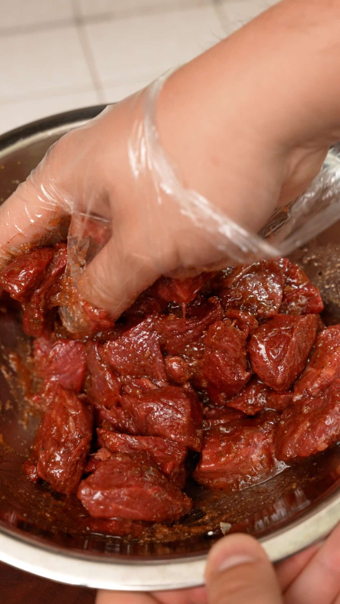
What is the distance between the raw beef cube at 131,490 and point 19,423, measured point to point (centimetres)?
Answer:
approx. 8.8cm
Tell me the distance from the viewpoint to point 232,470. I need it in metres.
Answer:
approx. 0.371m
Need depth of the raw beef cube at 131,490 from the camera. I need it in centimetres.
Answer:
approx. 34.2cm
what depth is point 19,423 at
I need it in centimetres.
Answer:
approx. 40.3cm
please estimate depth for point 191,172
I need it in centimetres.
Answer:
approx. 29.8cm
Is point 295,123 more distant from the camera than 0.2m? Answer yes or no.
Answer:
yes
